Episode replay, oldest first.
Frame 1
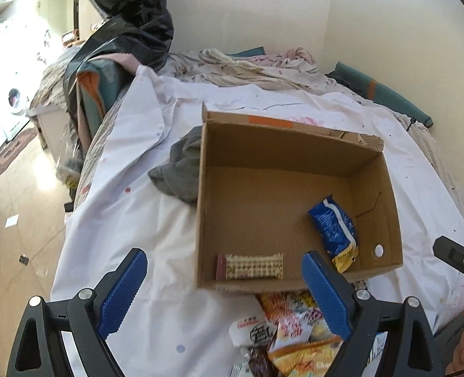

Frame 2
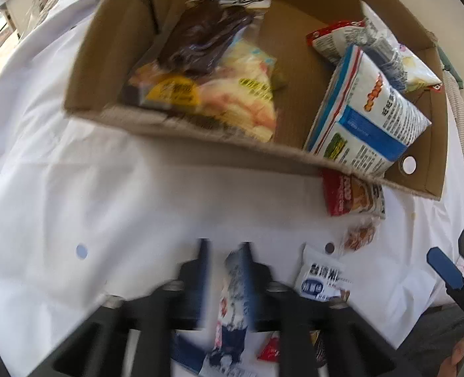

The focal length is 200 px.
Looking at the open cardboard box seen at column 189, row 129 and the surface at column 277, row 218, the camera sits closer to the open cardboard box seen at column 189, row 129.
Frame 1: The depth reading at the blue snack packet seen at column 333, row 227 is 11.0 inches.
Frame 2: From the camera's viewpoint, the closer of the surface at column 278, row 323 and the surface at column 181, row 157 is the surface at column 278, row 323.
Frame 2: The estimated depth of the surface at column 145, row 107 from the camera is 3.7 inches.
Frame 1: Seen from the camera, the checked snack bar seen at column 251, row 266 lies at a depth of 10.0 inches.
